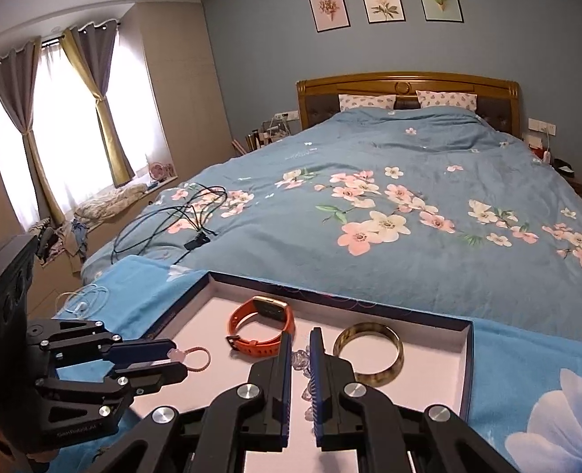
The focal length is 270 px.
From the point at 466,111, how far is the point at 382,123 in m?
0.595

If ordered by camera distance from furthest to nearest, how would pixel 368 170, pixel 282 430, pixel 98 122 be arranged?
pixel 98 122 → pixel 368 170 → pixel 282 430

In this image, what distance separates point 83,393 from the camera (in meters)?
0.105

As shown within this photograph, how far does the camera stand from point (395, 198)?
65.9 cm

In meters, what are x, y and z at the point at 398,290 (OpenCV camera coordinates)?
(0.163, 0.080, 0.386)

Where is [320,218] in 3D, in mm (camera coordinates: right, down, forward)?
(58, -37, 544)

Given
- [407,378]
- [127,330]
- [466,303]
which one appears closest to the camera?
[407,378]

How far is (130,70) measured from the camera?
6.373ft

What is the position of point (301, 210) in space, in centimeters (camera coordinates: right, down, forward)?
(2.2, -5.7, 58.5)

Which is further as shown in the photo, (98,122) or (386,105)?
(98,122)

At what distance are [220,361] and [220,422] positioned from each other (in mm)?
199

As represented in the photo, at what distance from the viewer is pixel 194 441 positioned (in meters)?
0.057

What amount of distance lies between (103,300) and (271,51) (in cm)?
255.4

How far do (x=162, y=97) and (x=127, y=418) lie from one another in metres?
2.596

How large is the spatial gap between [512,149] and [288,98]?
1917 millimetres

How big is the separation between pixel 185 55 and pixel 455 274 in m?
2.894

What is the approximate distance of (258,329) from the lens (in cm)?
26.8

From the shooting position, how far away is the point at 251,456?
0.151 metres

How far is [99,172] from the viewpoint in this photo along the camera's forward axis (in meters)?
2.042

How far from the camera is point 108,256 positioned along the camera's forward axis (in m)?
0.833

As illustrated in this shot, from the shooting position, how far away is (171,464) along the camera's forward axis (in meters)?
0.047

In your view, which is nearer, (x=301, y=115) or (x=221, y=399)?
(x=221, y=399)

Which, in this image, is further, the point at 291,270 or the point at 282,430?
the point at 291,270
